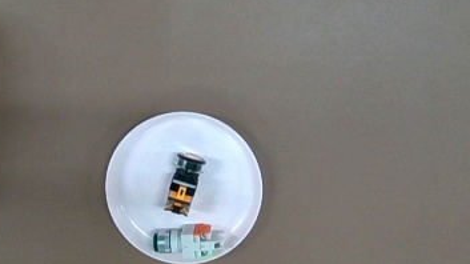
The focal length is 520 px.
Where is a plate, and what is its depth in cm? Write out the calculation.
Pixel: (228, 200)
Opposite edges: (105, 188), (261, 188)
Size in pixels = 261 - 105 = 156 px
Physical size: about 18.4 cm
Depth = focal length * physical size / size in pixels = 520 * 18.4 / 156 = 61.3 cm
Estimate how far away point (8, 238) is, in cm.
64.2
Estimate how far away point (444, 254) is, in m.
0.618
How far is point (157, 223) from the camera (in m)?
0.621
